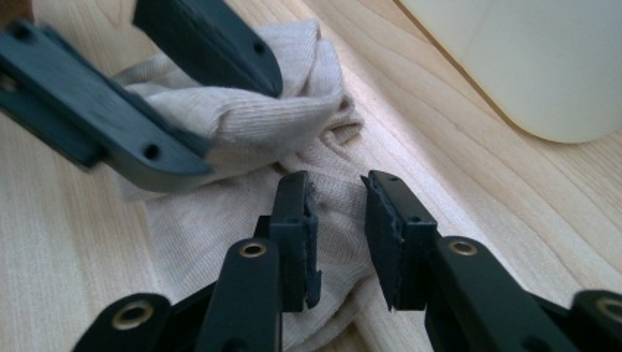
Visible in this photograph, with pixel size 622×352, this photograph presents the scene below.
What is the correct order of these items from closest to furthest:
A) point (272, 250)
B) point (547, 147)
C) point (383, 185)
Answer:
point (272, 250) < point (383, 185) < point (547, 147)

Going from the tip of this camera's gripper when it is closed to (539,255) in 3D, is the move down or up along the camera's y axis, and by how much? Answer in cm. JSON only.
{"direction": "down", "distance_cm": 2.1}

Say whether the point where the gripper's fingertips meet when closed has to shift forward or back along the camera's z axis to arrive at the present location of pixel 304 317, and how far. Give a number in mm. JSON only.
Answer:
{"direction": "back", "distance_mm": 20}

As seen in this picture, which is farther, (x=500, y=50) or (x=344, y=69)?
(x=344, y=69)

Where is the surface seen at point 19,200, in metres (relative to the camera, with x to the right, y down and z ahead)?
(-0.110, 0.009, 0.120)

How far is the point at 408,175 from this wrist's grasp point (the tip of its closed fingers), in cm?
3.3

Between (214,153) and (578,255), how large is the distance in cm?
12.6

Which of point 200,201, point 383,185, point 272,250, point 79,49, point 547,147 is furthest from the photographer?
point 79,49

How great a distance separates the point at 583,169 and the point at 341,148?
97 mm

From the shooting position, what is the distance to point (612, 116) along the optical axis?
107 mm

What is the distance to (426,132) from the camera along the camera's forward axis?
0.436ft

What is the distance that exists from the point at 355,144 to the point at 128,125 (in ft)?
0.289

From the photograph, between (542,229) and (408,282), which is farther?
(542,229)

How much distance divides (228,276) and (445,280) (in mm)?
39

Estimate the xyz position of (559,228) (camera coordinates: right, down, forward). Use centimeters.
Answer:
(9.0, 1.9, 11.5)

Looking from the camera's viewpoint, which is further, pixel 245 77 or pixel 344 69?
pixel 344 69

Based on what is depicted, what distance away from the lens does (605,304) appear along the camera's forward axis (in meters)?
0.051

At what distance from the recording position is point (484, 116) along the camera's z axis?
0.448 ft

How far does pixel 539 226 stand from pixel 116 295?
14.9 cm

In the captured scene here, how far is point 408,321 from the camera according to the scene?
0.101 metres

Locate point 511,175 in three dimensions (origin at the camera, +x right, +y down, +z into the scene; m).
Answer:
(0.079, 0.000, 0.124)

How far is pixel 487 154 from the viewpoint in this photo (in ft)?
0.422

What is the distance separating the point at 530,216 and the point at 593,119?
39mm

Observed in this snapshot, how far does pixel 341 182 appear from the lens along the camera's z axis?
10.0 centimetres

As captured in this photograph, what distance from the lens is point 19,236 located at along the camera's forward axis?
11.3 cm

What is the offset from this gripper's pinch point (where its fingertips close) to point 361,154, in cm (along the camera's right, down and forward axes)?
(1.2, -1.5, 1.6)

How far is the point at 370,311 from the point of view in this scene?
0.336ft
